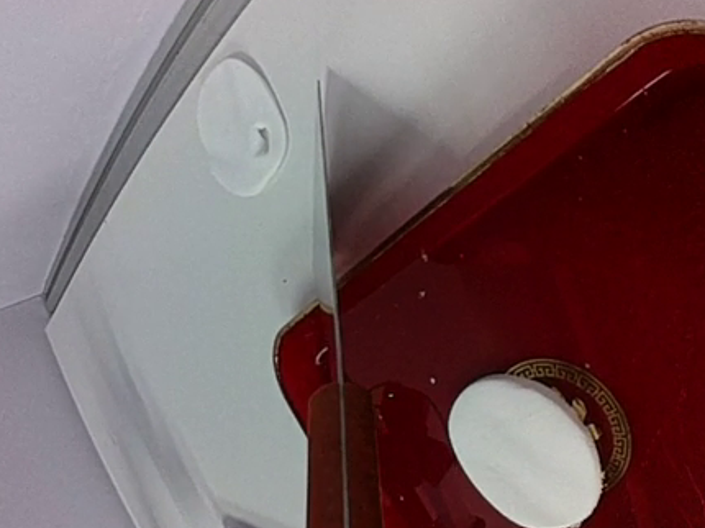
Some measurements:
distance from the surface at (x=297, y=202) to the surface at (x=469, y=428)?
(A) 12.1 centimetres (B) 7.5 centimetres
A
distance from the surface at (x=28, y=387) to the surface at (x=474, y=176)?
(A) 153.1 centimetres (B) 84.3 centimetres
B
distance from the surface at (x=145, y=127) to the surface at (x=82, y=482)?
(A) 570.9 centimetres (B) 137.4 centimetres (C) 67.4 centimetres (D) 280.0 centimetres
C
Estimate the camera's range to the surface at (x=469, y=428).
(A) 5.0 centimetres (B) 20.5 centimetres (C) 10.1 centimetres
B
